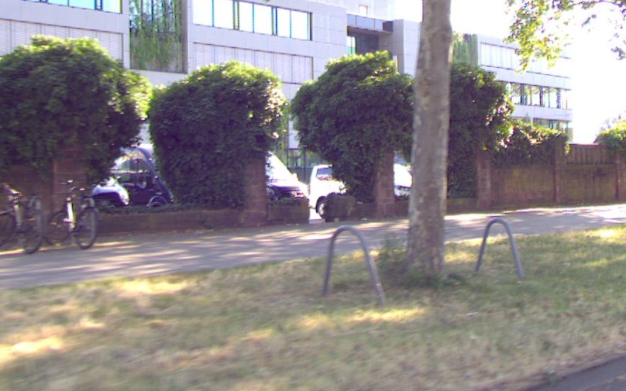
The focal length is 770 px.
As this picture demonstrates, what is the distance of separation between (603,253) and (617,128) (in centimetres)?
2139

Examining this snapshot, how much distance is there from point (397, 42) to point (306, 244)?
63277mm

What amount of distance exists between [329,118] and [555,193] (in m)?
10.7

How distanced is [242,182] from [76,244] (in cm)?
542

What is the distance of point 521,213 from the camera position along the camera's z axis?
70.2ft

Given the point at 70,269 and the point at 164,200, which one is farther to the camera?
the point at 164,200

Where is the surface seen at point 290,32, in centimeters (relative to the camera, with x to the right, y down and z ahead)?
(-195, -1329, 6468)

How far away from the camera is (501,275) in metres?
9.62

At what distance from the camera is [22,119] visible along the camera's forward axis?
1428 centimetres

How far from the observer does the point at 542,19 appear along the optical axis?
27345 millimetres

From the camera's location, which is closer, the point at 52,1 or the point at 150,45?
the point at 52,1

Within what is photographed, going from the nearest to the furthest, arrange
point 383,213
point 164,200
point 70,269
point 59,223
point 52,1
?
point 383,213 → point 70,269 → point 59,223 → point 164,200 → point 52,1

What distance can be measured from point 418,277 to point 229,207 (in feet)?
32.2

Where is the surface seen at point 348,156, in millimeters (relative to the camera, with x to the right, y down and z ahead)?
(955, -1021, 21015)

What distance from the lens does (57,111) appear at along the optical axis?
14780 millimetres

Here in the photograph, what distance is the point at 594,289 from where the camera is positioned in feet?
28.0

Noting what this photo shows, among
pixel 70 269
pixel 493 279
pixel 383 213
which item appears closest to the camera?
pixel 383 213

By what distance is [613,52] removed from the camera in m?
27.3

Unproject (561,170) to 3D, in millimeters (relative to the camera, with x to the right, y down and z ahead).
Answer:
(8869, -871, 27842)

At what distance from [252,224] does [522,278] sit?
9.60 m

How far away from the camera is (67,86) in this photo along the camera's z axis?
14686 millimetres

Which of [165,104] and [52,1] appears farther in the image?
[52,1]

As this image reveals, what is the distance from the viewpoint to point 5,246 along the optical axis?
1333cm
